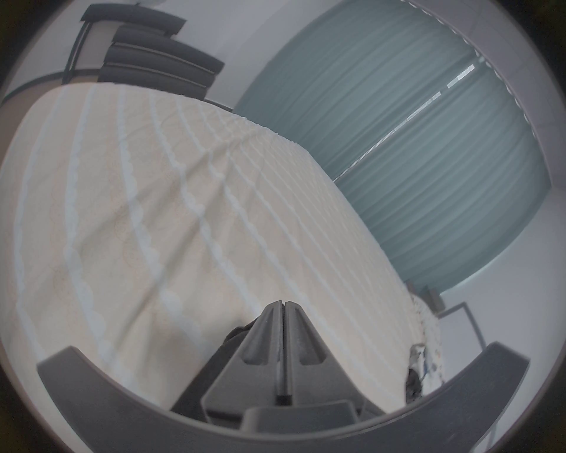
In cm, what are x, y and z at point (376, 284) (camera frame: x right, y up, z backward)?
(37.3, -23.2, -52.4)

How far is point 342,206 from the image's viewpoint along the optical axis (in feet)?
2.730

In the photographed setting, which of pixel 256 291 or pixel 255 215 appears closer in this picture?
pixel 256 291

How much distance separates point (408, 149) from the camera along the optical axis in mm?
1038

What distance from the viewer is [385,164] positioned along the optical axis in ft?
3.875

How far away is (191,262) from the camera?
150 millimetres

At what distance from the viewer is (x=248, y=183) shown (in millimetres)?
316

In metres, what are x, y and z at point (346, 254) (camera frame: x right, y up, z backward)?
(0.204, -0.092, -0.462)

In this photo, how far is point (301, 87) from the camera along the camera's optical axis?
4.281ft

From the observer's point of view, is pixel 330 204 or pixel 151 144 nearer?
pixel 151 144

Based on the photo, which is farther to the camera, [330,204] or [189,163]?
[330,204]

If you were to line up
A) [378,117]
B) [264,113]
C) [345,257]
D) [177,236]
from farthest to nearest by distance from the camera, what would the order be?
[264,113] → [378,117] → [345,257] → [177,236]

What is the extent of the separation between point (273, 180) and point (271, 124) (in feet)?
5.353

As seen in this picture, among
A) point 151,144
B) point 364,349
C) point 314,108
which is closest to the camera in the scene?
point 151,144

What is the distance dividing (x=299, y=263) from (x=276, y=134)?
0.760 meters

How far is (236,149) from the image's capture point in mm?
368

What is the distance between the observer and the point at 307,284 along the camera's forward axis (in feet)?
0.858

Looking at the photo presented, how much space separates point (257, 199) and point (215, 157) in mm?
124

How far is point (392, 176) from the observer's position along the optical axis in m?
1.180

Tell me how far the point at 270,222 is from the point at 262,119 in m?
1.904

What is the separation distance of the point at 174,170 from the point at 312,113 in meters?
1.674

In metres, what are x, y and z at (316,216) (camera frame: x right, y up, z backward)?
(0.106, 0.030, -0.468)

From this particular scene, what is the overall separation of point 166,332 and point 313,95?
1929 millimetres
